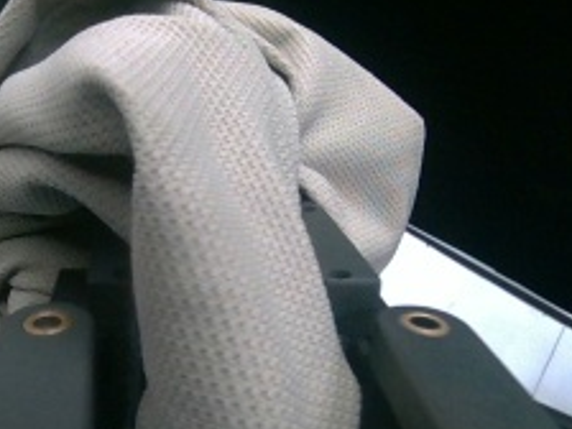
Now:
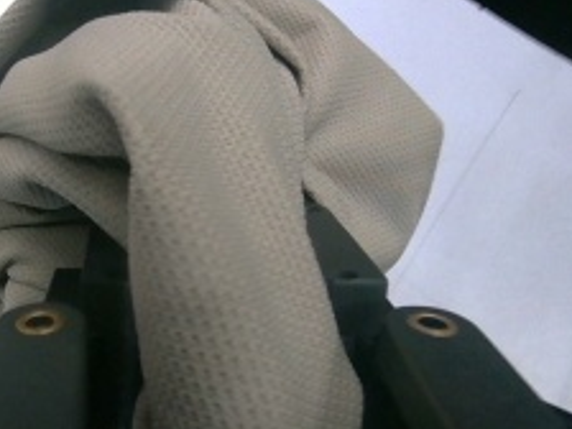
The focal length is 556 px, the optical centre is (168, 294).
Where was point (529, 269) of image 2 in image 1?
hidden
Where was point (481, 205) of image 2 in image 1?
hidden
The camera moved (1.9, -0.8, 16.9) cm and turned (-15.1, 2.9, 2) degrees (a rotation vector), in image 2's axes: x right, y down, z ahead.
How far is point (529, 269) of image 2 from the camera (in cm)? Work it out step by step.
In image 1: hidden, so can't triangulate
Estimated depth ≈ 28.7 cm
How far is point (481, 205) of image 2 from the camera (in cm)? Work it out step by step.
In image 1: hidden, so can't triangulate
Estimated depth ≈ 30.1 cm
